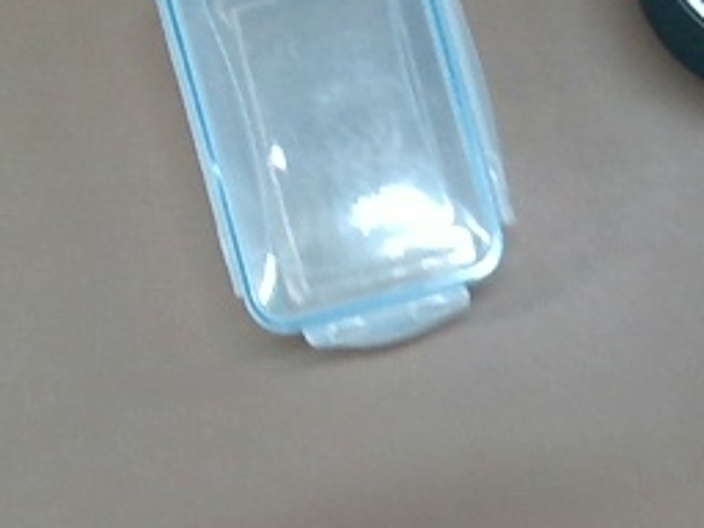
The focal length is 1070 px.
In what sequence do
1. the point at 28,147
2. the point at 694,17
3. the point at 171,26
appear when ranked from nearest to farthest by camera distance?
the point at 694,17
the point at 171,26
the point at 28,147

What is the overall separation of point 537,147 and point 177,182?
19.7cm

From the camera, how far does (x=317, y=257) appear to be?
0.545m

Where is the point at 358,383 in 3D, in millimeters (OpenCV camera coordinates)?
(4, 66, 584)

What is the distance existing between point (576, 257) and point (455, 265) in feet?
0.274

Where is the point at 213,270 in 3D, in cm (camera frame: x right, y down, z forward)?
(-7.4, 0.5, 59.9)

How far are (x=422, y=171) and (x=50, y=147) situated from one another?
0.699 feet

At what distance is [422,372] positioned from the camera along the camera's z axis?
0.580m

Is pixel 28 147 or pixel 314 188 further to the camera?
pixel 28 147

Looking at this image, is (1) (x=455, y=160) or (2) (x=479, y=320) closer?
(1) (x=455, y=160)

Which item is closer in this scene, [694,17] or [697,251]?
[694,17]

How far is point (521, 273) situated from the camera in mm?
577

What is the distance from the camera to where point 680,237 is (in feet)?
1.858

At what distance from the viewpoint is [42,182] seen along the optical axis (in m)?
0.617

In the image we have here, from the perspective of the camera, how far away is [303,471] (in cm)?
58.3

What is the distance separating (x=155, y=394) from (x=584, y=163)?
0.266 meters

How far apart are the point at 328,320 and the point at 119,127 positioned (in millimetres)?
176

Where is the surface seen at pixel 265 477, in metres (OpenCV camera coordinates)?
(-0.047, 0.117, 0.585)

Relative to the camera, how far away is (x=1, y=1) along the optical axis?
0.629 m

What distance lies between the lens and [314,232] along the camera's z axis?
0.547 meters

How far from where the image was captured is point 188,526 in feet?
1.930

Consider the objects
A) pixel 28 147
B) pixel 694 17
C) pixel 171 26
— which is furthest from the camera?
pixel 28 147

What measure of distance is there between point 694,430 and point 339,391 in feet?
0.639
